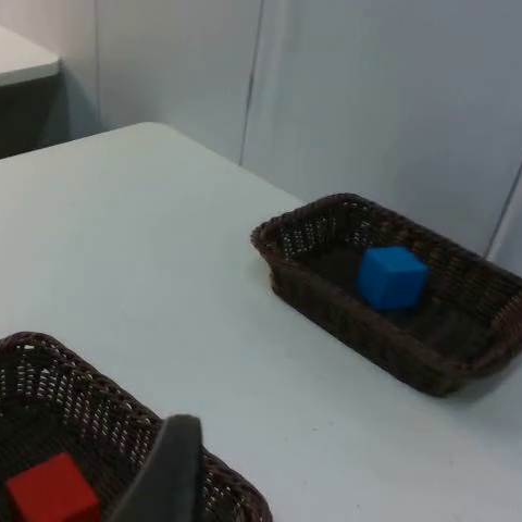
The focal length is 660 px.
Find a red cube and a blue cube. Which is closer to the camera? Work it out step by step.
Red cube: at (51, 492), depth ≈ 47.0 cm
Blue cube: at (392, 277), depth ≈ 70.3 cm
Depths: 47.0 < 70.3
Closer to the camera: red cube
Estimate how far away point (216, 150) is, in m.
1.06
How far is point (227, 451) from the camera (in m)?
0.59
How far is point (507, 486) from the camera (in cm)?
57.7
